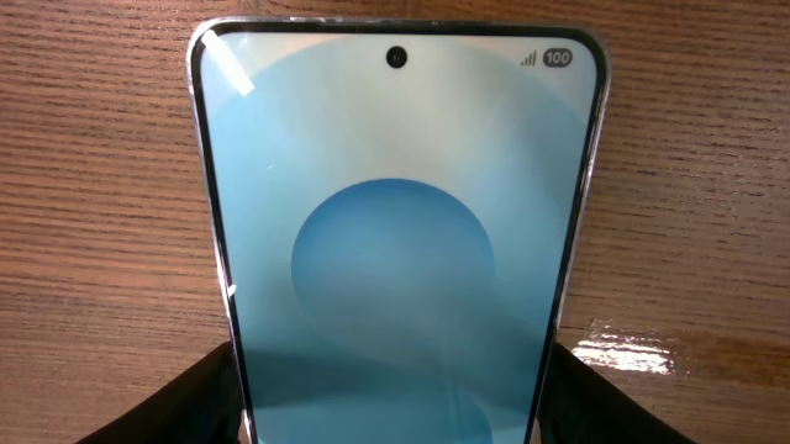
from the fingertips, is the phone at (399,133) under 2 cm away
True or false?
False.
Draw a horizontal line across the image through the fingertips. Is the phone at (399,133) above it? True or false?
True.
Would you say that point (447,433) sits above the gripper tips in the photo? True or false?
False.
